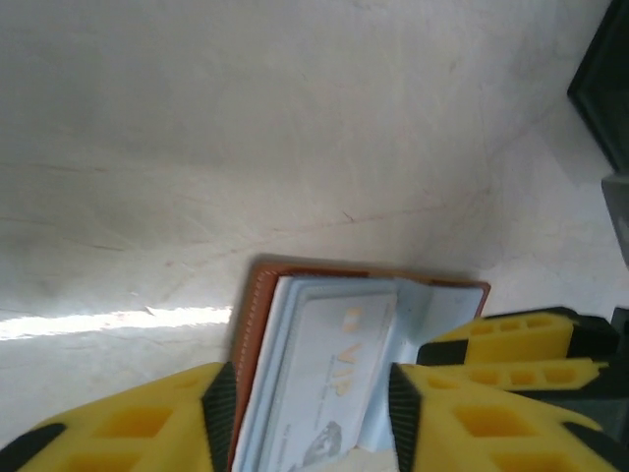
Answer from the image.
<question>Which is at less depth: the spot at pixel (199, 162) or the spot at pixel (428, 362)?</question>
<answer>The spot at pixel (199, 162)</answer>
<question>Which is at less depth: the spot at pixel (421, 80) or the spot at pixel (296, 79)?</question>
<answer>The spot at pixel (296, 79)</answer>
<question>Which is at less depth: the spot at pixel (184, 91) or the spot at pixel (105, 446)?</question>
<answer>The spot at pixel (105, 446)</answer>
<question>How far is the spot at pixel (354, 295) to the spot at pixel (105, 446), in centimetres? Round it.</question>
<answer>Approx. 12 centimetres</answer>
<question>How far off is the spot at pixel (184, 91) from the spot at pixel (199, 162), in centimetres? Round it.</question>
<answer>Approx. 2 centimetres</answer>
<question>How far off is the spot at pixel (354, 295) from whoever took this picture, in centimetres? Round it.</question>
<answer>Approx. 16 centimetres</answer>
